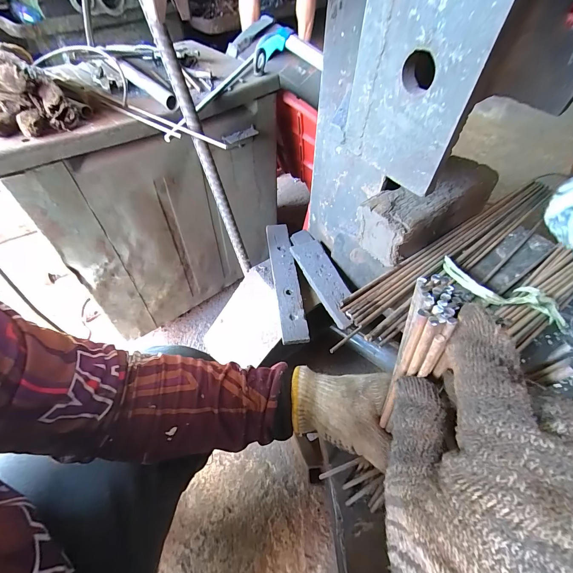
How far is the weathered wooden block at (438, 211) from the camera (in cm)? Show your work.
Edges: (361, 247), (492, 168)
Physical span ≈ 24.0 cm
Span in pixels = √((492 − 361)² + (247 − 168)²) = 153 px
Focal length ≈ 310 px
Depth = focal length × physical span ÷ span in pixels = 310 × 24.0 ÷ 153 = 48.6 cm
